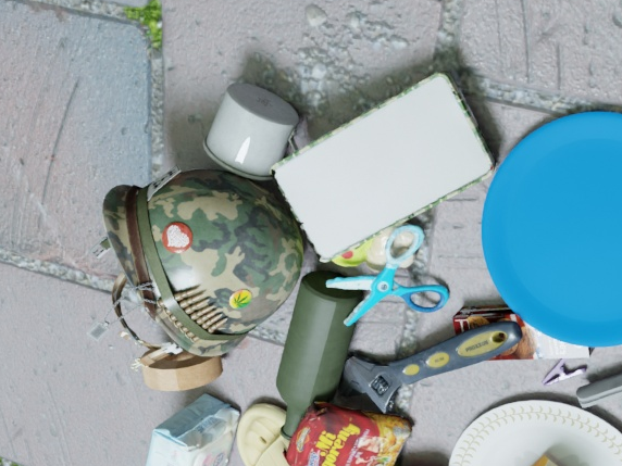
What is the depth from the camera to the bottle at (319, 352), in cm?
113.2
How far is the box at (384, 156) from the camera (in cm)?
99.0
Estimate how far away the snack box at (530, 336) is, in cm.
104.1
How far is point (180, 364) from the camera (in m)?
1.178
